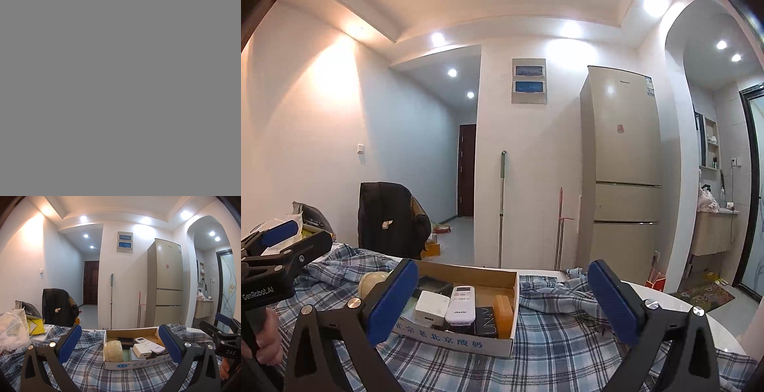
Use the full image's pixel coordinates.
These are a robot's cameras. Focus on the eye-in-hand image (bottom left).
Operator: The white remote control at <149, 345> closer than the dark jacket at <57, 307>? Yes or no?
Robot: yes
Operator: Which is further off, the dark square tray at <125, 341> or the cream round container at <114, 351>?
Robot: The dark square tray sits farther back.
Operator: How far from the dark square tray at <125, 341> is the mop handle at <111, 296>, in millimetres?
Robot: Looks like 1433 millimetres.
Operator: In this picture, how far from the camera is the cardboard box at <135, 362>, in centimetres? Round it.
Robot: Looks like 20 centimetres.
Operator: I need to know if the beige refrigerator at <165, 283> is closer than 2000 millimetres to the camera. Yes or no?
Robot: yes
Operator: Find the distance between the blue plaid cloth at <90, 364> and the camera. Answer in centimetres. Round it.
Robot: The blue plaid cloth at <90, 364> sits about 21 centimetres away.
